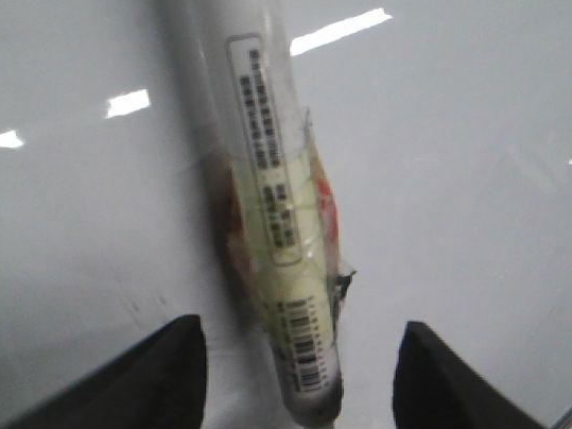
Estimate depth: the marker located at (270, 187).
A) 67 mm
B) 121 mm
B
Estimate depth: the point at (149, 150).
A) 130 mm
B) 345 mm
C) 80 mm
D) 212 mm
A
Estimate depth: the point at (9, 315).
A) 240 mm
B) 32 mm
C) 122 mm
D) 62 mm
C
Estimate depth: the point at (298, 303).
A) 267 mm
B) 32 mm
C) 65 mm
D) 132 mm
D
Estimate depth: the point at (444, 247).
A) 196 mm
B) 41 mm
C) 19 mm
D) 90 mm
A
